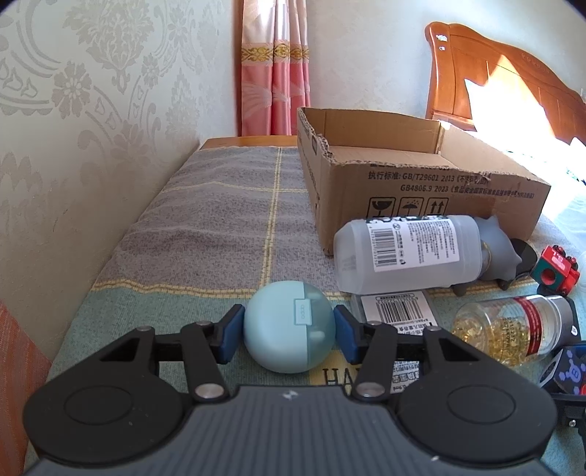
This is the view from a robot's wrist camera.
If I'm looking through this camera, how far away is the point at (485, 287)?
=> 18.3 cm
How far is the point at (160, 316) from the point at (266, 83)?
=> 81.3 cm
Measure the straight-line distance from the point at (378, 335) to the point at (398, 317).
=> 7.3 cm
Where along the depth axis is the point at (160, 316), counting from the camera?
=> 16.4 cm
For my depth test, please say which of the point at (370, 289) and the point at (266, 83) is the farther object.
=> The point at (266, 83)
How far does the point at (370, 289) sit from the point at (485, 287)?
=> 12.9 cm
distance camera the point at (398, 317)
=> 15.4 cm
